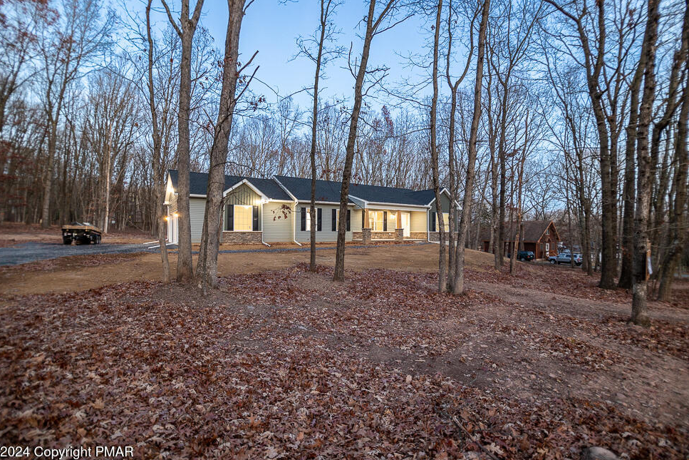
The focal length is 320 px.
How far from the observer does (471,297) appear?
8571 mm

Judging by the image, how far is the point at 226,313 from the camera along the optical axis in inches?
248

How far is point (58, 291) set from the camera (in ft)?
24.2

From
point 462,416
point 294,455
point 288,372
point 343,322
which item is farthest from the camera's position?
point 343,322

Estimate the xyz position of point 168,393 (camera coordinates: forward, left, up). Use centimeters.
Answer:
(338, 186, -173)

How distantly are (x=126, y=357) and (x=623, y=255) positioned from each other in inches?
573

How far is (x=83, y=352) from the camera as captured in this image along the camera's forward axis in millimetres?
4049

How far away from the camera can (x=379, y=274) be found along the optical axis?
11561mm

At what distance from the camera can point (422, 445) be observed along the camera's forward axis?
2.88m

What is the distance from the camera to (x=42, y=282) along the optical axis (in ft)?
26.9

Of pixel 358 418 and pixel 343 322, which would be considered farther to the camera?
pixel 343 322

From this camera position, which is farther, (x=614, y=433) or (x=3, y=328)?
(x=3, y=328)

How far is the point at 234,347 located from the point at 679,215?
11.7 metres

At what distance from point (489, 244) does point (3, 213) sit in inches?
2426

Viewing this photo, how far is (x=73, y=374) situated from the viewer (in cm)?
349

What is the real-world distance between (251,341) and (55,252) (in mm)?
15432

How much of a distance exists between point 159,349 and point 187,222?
496 cm

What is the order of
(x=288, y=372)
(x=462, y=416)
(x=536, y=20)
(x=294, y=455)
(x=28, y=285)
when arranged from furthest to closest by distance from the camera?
(x=536, y=20) > (x=28, y=285) > (x=288, y=372) > (x=462, y=416) > (x=294, y=455)

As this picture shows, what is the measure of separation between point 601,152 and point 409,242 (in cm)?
1456

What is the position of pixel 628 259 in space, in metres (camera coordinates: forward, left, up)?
(11.14, -10.22, -1.05)

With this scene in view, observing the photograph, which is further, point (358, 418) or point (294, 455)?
point (358, 418)

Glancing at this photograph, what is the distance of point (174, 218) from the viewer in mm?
20807

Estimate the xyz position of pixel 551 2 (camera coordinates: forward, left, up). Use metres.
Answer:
(9.78, -6.49, 7.13)
